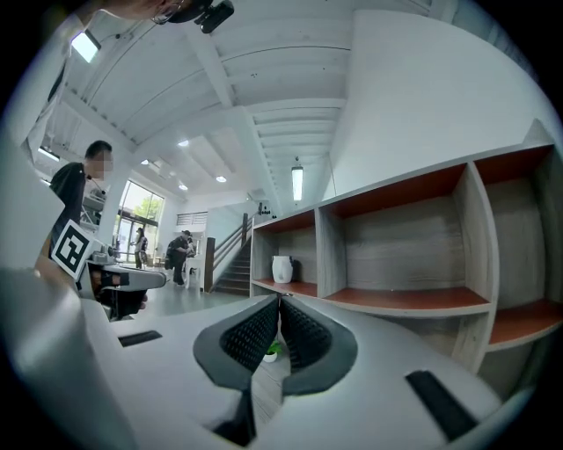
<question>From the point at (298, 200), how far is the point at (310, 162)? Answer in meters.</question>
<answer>1.78 m</answer>
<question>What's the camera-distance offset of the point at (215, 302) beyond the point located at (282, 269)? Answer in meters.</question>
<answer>1.74 m</answer>
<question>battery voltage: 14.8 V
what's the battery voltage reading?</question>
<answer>14.8 V</answer>
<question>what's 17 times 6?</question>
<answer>102</answer>
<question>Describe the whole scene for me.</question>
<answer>It's a fisheye view inside a bright, high-ceilinged room, with dark gripper jaws in the foreground. A grey wood shelf unit with reddish-brown shelf surfaces stands on the right and holds a white vase-like container. On the left there are people in dark clothes, a black-and-white marker tag, and a big window further back.</answer>
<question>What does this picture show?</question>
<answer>A wide-angle gripper view of a bright indoor space, with black textured jaws in front and a wooden shelf unit on the right.</answer>
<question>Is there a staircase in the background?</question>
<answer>Yes, there's a staircase behind the shelf unit.</answer>
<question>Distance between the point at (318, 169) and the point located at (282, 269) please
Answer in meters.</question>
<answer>2.68 m</answer>
